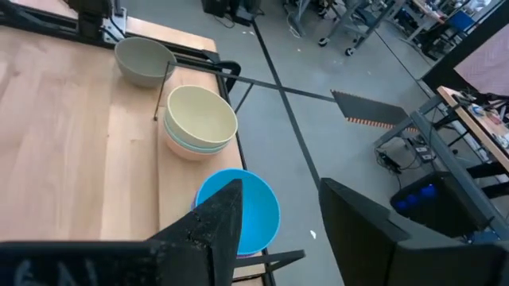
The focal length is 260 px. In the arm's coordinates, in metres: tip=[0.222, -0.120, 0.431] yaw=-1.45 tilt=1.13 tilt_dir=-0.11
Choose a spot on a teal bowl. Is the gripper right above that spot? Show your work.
Teal bowl: pixel (196, 149)
Spot straight below the gripper: below the image
Offset right in the image ≈ 0.014 m
Offset up in the image ≈ 0.262 m
Image right, in the arm's axes = (cos(yaw), sin(yaw)) = (cos(-1.45), sin(-1.45)) = (0.121, -0.993)
Image up, in the arm's axes = (-sin(yaw), cos(yaw)) = (0.993, 0.121)
Move = offset right × image right + offset up × image up = 0.014 × (0.121, -0.993) + 0.262 × (0.993, 0.121) = (0.262, 0.018) m
Goal = tip + move = (0.222, -0.120) + (0.262, 0.018) = (0.484, -0.102) m
Length of the move = √(0.262² + 0.018²) = 0.263 m
Lined up (within 0.02 m)? 0.263 ≥ 0.02, so no
